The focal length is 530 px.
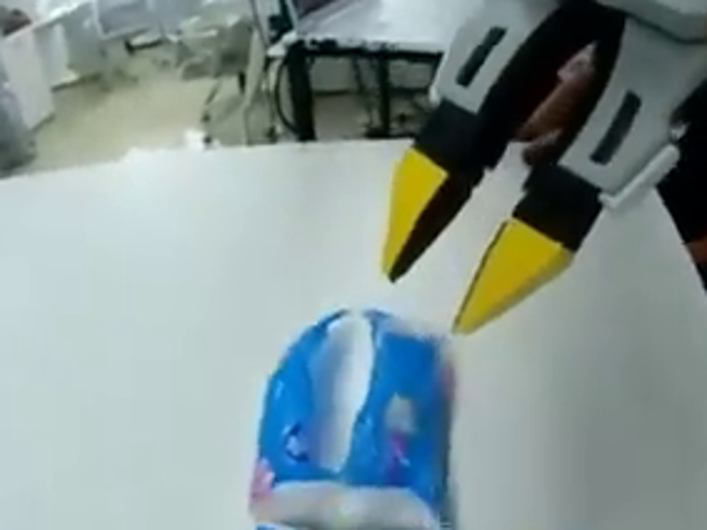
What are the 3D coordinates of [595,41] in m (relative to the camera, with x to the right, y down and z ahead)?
(0.087, -0.086, 0.169)

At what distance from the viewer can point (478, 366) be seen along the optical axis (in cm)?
34.1

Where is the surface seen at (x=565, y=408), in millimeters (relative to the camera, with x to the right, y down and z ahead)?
(133, 90, 305)

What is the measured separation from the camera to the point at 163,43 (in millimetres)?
3929

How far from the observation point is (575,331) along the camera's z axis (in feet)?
1.163

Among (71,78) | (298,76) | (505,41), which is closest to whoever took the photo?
(505,41)

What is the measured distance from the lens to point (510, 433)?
0.297 m

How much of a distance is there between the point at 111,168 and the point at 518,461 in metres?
0.633

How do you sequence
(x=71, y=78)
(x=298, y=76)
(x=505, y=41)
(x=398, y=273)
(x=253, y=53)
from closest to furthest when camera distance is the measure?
(x=505, y=41)
(x=398, y=273)
(x=298, y=76)
(x=253, y=53)
(x=71, y=78)

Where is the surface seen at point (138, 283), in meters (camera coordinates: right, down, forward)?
(-0.198, 0.013, 0.458)

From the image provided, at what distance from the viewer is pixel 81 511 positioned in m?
0.283

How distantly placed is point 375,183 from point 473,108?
1.189 ft

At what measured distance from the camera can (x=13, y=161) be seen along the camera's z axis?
297.4 centimetres

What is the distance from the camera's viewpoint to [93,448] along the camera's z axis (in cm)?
32.1

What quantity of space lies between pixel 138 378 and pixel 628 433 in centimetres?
34.4

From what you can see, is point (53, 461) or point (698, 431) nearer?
point (698, 431)

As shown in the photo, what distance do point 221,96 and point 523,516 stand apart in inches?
114.01

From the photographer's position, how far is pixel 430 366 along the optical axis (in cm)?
29.8

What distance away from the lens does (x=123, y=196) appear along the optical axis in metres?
0.598

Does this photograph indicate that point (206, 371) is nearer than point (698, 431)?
No

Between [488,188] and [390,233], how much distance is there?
1.130 ft

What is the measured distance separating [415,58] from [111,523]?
55.8cm

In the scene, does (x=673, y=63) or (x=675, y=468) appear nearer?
(x=673, y=63)
